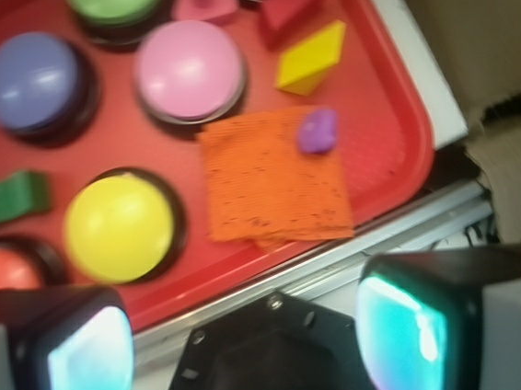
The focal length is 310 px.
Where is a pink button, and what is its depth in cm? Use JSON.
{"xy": [190, 70], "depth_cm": 20.5}
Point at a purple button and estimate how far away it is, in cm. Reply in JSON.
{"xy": [27, 82], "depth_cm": 19.8}
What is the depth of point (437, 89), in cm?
25.6
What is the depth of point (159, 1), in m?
0.22
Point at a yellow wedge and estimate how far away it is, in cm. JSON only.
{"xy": [311, 56], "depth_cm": 20.8}
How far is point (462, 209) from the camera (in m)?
0.23
